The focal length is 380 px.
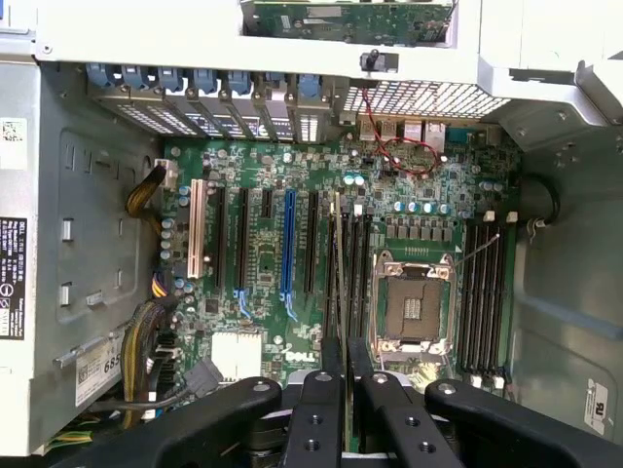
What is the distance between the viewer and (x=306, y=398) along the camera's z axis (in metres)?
0.097

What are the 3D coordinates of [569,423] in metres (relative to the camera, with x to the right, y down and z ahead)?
(0.189, 0.135, 0.277)

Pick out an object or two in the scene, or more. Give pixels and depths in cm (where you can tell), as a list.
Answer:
- processor socket (414, 308): 34.8 cm
- ram (340, 264)

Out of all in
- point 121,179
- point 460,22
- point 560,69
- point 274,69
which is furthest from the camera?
point 460,22

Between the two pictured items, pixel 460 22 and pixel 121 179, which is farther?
pixel 460 22

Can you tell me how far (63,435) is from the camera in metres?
0.281

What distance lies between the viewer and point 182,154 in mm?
339

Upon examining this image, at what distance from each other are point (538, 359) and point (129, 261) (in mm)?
342

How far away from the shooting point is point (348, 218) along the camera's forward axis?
0.340 metres

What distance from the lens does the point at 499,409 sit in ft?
0.299

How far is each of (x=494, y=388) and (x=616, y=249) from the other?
0.167 m

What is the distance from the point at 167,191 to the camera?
34.0 cm

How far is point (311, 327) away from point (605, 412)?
218mm

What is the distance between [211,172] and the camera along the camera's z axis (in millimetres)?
338

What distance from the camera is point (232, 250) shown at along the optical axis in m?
0.344

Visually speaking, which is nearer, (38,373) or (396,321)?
(38,373)

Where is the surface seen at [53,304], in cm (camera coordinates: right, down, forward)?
(-14.5, 3.7, 21.3)

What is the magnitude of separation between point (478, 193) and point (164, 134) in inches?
11.05
